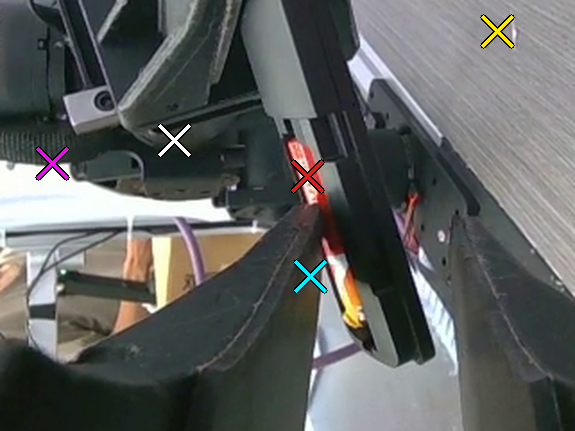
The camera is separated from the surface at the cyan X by 12.5 cm.
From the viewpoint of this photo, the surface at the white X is 31.3 cm away.
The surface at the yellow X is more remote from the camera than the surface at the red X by 26.3 cm.
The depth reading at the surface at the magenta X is 29.8 cm.
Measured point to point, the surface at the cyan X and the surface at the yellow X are 33.5 cm apart.
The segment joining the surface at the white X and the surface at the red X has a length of 17.5 cm.
